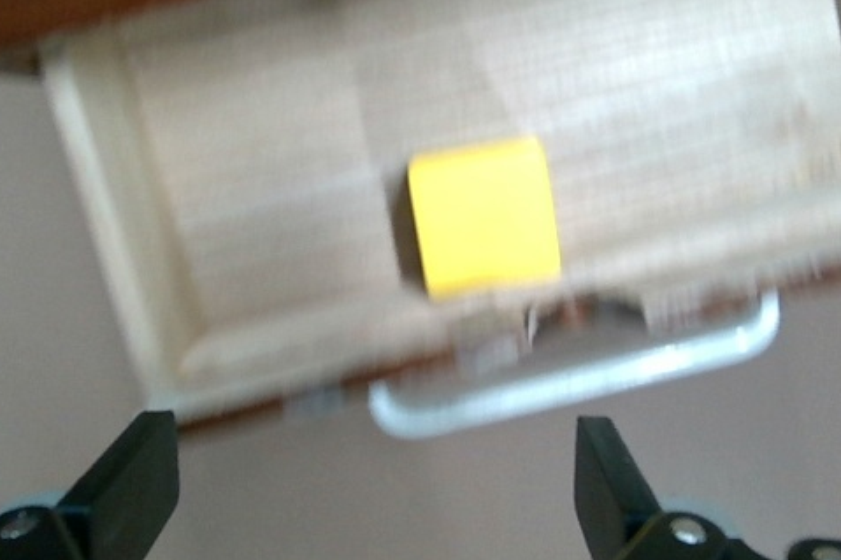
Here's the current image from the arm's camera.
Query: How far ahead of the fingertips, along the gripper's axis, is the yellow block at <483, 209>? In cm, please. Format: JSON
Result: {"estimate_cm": 9.3}
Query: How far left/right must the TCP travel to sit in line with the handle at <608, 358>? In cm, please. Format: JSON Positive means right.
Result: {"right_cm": 8.5}
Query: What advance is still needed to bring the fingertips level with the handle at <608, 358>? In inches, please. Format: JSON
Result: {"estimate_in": 4.2}
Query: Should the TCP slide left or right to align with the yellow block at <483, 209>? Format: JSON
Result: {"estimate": "right"}
